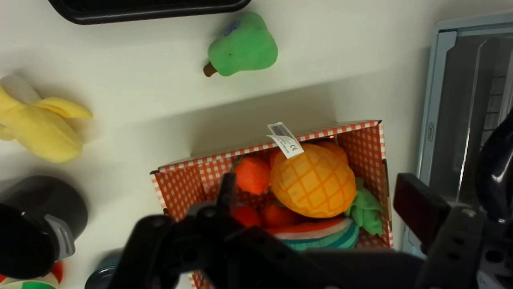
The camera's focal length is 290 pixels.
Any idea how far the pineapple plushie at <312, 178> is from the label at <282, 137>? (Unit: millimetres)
About 53 millimetres.
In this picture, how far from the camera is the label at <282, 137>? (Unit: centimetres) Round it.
About 30 centimetres.
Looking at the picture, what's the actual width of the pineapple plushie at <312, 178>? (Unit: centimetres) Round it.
About 9 centimetres.
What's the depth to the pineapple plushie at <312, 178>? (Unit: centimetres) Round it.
About 30 centimetres.
